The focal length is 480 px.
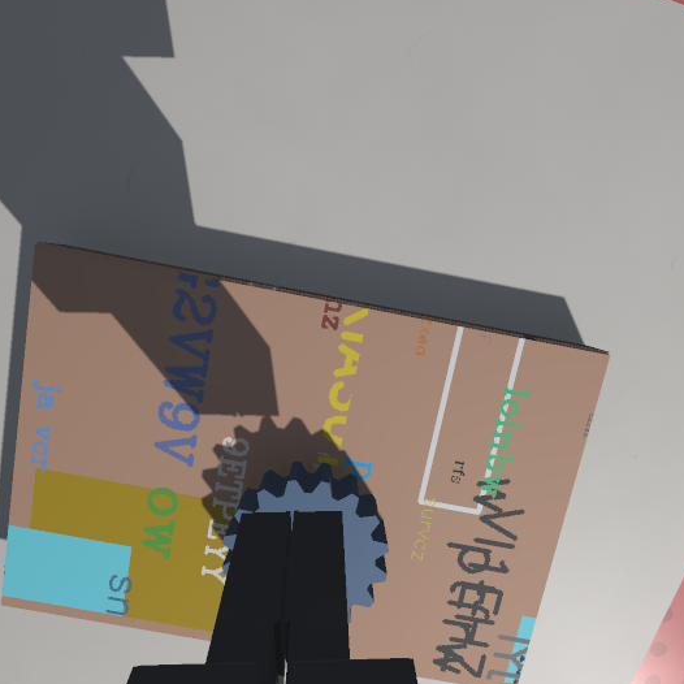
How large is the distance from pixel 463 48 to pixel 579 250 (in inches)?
3.18

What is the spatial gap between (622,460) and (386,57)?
17.2 cm

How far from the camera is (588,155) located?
171 mm

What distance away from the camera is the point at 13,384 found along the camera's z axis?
0.595ft

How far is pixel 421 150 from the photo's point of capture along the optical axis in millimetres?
171

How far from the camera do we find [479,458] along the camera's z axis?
0.551 ft

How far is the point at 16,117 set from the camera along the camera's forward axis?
168mm

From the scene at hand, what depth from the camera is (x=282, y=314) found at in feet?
0.527

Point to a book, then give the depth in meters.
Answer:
[273, 390], 0.164 meters

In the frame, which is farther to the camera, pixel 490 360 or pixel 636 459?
pixel 636 459

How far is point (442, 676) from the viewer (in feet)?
0.590

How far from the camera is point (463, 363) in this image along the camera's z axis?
16.3cm

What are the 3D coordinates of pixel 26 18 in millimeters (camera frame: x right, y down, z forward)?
(-107, -109, 164)

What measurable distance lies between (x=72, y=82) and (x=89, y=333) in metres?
0.087

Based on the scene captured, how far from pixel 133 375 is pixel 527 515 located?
5.74 inches

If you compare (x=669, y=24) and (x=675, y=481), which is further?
(x=675, y=481)

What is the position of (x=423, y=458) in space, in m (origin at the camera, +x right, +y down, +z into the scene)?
(0.028, 0.041, 0.168)
